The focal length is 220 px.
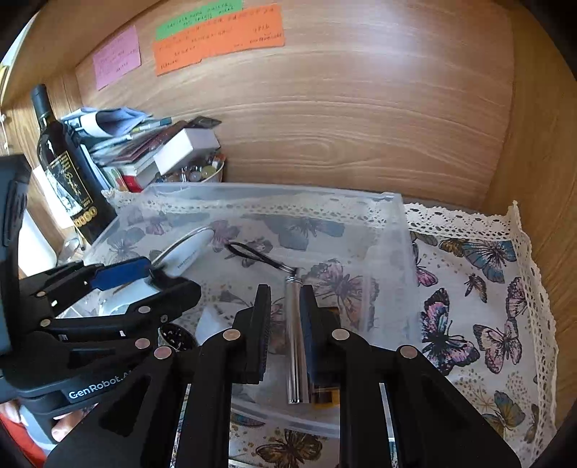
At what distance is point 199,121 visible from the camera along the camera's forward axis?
10.14 inches

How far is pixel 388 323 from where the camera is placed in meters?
0.16

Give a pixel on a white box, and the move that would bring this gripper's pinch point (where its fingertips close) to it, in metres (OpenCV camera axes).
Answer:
(184,147), offset (-0.128, -0.154, 0.120)

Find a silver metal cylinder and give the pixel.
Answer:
[296,341]

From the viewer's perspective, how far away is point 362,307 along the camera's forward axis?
17.1 cm

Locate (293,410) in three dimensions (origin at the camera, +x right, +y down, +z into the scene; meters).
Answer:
(0.007, 0.117, 0.118)

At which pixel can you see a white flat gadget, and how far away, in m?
[188,255], 0.204 m

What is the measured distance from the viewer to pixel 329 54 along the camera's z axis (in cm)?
19.1

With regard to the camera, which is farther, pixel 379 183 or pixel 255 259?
pixel 379 183

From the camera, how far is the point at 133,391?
45 mm

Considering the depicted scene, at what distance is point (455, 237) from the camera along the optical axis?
0.20 meters

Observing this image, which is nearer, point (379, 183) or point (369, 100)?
point (369, 100)

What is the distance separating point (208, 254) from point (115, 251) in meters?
0.15

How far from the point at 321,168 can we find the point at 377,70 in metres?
0.16

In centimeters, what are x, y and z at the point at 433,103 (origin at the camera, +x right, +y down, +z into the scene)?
(18.7, -16.8, 19.0)

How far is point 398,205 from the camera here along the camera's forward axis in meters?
0.15

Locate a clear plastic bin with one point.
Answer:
(396, 223)

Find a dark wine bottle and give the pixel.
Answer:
(65,172)

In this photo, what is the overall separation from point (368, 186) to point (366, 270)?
15.7 centimetres

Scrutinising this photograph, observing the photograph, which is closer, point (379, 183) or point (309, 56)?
point (309, 56)

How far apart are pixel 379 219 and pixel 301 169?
0.455 feet

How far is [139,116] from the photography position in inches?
10.99
